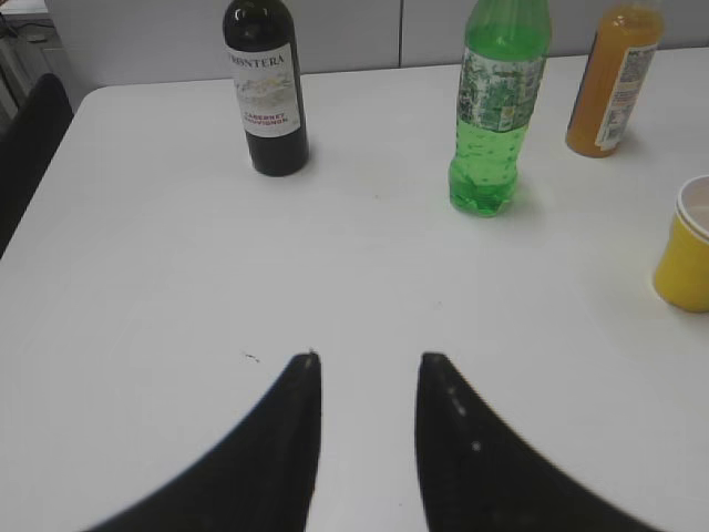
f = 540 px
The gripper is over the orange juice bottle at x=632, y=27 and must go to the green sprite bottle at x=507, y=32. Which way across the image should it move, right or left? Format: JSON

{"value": "left"}

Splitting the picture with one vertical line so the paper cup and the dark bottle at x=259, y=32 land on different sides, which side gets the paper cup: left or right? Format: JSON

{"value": "right"}

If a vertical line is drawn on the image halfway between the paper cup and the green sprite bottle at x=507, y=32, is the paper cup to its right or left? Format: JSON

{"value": "right"}

